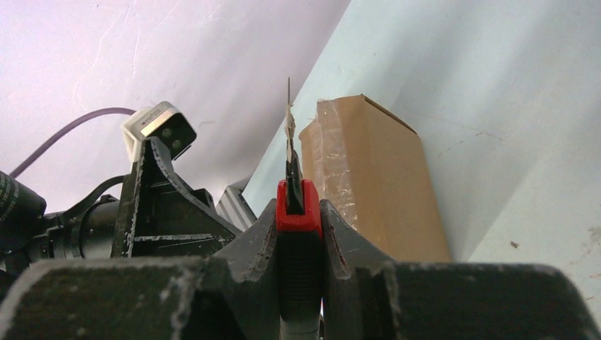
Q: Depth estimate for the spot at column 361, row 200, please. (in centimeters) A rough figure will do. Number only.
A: 27
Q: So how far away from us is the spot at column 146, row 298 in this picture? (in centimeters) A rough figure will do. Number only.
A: 3
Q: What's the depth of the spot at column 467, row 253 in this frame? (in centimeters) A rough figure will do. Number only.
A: 31
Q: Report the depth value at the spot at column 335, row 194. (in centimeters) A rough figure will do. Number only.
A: 28
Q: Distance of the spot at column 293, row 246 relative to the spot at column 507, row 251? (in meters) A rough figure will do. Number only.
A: 0.28
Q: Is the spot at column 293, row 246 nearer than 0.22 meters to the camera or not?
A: Yes
